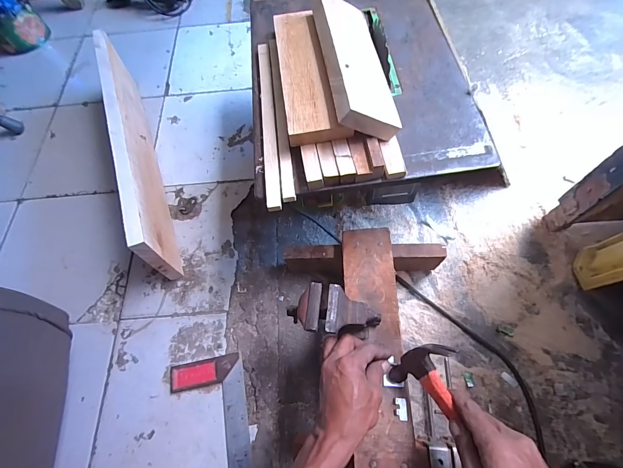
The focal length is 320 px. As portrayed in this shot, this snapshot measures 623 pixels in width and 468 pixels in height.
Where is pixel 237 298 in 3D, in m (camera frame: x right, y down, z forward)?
(-0.143, 0.123, 0.612)

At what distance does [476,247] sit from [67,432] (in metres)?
0.784

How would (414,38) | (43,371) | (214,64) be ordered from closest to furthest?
(43,371), (414,38), (214,64)

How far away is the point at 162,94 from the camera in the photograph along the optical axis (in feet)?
2.814

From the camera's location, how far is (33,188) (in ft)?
2.488

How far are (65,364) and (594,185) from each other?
871 millimetres

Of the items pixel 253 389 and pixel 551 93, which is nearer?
pixel 253 389

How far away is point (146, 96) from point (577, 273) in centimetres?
105.6

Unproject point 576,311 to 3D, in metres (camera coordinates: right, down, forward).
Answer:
(0.468, 0.137, 0.562)

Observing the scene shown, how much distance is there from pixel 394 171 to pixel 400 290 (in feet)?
0.886

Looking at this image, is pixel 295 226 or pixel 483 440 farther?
pixel 295 226

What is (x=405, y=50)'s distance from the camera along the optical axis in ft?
1.741

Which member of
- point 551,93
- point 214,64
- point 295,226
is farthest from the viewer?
point 214,64

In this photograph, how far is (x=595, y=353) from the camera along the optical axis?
1.736 feet

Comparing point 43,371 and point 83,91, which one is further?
point 83,91

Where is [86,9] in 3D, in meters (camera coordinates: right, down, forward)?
(-0.746, -0.743, 1.055)

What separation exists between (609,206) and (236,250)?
2.172 ft

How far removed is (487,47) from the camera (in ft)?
2.817

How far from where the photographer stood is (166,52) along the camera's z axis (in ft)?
3.052

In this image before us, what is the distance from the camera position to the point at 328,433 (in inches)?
13.81

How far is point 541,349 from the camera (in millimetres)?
538

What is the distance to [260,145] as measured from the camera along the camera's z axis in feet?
1.538

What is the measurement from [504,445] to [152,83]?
1041mm
